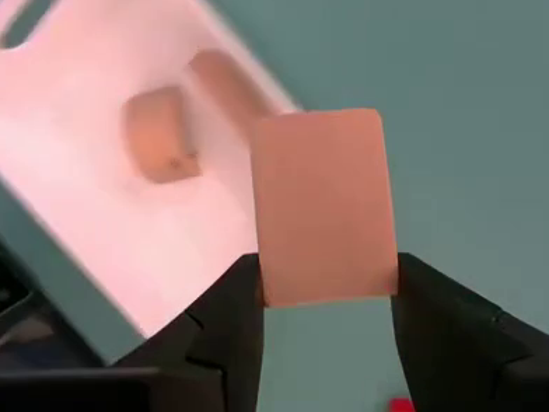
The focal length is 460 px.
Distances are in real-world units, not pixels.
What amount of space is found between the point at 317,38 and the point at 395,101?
0.060 meters

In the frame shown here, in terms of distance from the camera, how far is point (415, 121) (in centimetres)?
26.8

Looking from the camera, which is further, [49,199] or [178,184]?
[178,184]

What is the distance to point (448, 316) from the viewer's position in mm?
74

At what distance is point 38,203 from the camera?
259mm

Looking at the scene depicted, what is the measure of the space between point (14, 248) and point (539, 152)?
14.77 inches

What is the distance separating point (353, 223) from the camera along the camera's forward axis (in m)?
0.098

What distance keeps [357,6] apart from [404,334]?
0.219 m

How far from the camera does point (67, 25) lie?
0.865 feet

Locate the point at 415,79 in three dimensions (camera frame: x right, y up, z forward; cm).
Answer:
(8.3, 7.4, 26.2)

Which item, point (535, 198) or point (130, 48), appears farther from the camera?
point (130, 48)

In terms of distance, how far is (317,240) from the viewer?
0.097 meters

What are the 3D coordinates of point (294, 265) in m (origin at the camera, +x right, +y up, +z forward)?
(0.004, -0.013, 0.097)

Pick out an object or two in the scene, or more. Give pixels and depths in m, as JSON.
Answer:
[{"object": "tan block", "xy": [322, 205], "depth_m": 0.098}]

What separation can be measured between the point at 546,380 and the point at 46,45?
0.289m

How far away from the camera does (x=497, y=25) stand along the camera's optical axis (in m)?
0.245

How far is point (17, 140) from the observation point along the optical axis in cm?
28.0

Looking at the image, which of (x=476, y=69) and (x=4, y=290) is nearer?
(x=476, y=69)
